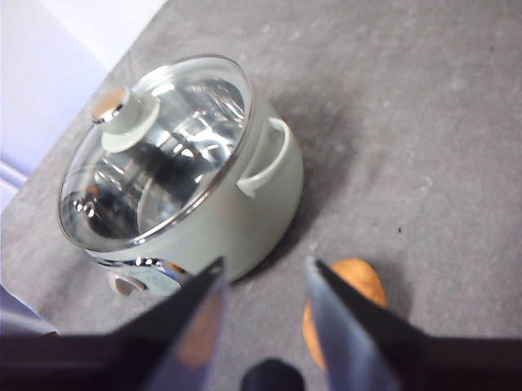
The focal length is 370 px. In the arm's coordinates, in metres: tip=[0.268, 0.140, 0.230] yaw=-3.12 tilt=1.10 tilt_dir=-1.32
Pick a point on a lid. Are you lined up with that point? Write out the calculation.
Lid: at (161, 142)
Spot straight below the gripper: (381, 389)
Offset right in the picture ≈ -0.205 m
Offset up in the picture ≈ 0.280 m
Picture right, in the arm's axes = (cos(yaw), sin(yaw)) = (cos(-3.12), sin(-3.12)) = (-1.000, -0.022)
Picture up, in the arm's axes = (-sin(yaw), cos(yaw)) = (0.022, -1.000)
Move = offset right × picture right + offset up × picture up = -0.205 × (-1.000, -0.022) + 0.280 × (0.022, -1.000) = (0.211, -0.275) m
New position = tip + move = (0.268, 0.140) + (0.211, -0.275) = (0.479, -0.135) m
Distance to move = √(0.211² + (-0.275)²) = 0.347 m
Lined up (within 0.02 m)? 0.347 ≥ 0.02, so no
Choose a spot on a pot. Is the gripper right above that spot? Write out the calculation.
Pot: at (183, 178)
Spot straight below the gripper: (381, 389)
Offset right in the picture ≈ -0.201 m
Offset up in the picture ≈ 0.257 m
Picture right, in the arm's axes = (cos(yaw), sin(yaw)) = (cos(-3.12), sin(-3.12)) = (-1.000, -0.022)
Picture up, in the arm's axes = (-sin(yaw), cos(yaw)) = (0.022, -1.000)
Move = offset right × picture right + offset up × picture up = -0.201 × (-1.000, -0.022) + 0.257 × (0.022, -1.000) = (0.207, -0.253) m
New position = tip + move = (0.268, 0.140) + (0.207, -0.253) = (0.475, -0.113) m
Distance to move = √(0.207² + (-0.253)²) = 0.327 m
Lined up (within 0.02 m)? 0.327 ≥ 0.02, so no
